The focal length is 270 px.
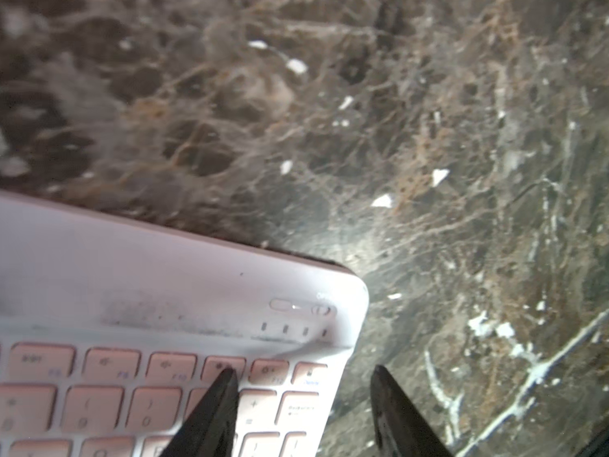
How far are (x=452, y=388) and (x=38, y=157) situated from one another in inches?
7.55

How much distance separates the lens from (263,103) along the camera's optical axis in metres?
0.084

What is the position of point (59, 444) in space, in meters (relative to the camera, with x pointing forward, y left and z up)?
(0.080, 0.072, -0.059)

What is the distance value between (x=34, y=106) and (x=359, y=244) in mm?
102

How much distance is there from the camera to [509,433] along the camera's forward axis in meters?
0.178

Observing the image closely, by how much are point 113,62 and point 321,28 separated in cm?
5.9

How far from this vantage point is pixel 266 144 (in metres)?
0.087

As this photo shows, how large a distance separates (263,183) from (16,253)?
0.066 metres

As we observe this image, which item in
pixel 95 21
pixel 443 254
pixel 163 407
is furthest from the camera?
pixel 443 254

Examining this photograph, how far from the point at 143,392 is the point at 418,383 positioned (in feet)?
0.399

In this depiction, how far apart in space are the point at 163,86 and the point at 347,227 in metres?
0.072

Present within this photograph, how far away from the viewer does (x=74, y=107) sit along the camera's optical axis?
2.72 inches

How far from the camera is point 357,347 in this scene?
4.67 inches

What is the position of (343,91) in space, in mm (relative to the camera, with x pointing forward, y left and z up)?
(92, -13, 43)

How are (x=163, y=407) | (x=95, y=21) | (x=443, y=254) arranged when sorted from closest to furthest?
(x=95, y=21), (x=163, y=407), (x=443, y=254)

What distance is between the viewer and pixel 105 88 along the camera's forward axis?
0.070 metres

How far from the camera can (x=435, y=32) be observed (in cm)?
9.8

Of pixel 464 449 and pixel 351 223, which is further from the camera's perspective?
pixel 464 449

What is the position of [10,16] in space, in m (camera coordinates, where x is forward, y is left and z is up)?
(0.061, 0.067, 0.045)

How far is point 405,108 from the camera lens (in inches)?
3.98

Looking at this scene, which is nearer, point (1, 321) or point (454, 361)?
point (1, 321)

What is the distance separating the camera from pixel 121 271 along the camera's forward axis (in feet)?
0.258

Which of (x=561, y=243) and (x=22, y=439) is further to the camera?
(x=561, y=243)
